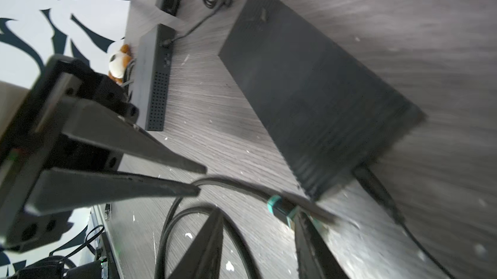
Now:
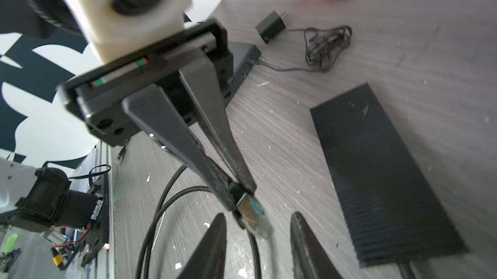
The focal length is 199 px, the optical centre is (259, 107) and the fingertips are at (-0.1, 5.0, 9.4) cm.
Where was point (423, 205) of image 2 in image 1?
[351, 86]
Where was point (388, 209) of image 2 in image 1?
[317, 117]
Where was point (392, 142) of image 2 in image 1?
[298, 32]
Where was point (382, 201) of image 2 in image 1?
[309, 111]
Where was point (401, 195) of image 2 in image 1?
[325, 91]
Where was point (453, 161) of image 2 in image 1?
[380, 12]
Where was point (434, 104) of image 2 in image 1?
out of view
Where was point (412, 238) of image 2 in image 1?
[351, 136]
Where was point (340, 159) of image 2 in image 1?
[254, 86]
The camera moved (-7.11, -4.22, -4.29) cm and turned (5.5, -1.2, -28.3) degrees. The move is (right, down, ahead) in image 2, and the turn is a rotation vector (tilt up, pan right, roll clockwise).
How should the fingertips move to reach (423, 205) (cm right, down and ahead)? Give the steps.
Same point in image 1: (351, 86)
Lens distortion: small
With the camera's turn undone = (351, 86) rotated by (-5.5, 1.2, 28.3) degrees = (351, 152)
Disparity in x = 351 - 423 = -72 px
Pixels from centre = 351 - 259 = 92 px
Depth = (focal length × move right - pixels from centre × move ahead) / disparity = (199 × (-7.11) - 92 × (-4.29)) / (-72) = (-1414.89 - (-394.68)) / (-72) = -1020.21 / (-72) = 14.2 cm
Right of the camera ≈ 11.8 cm
Down from the camera ≈ 6.6 cm
From the fingertips = (right, down, depth) - fingertips = (11.8, 6.6, 14.2) - (-0.1, 5.0, 9.4) = (11.9, 1.6, 4.8) cm
If I closed now, would that point be between the fingertips? no
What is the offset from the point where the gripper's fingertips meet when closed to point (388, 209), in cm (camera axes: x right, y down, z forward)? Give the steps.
Same point in image 1: (317, 117)
Lens distortion: small
With the camera's turn undone = (317, 117) rotated by (-5.5, 1.2, 28.3) degrees = (306, 164)
Disparity in x = 306 - 388 = -82 px
Pixels from centre = 306 - 259 = 47 px
Depth = (focal length × move right - pixels from centre × move ahead) / disparity = (199 × (-7.11) - 47 × (-4.29)) / (-82) = (-1414.89 - (-201.63)) / (-82) = -1213.26 / (-82) = 14.8 cm
Right of the camera ≈ 9.7 cm
Down from the camera ≈ 7.1 cm
From the fingertips = (right, down, depth) - fingertips = (9.7, 7.1, 14.8) - (-0.1, 5.0, 9.4) = (9.8, 2.1, 5.4) cm
If I closed now, would that point be between the fingertips? no
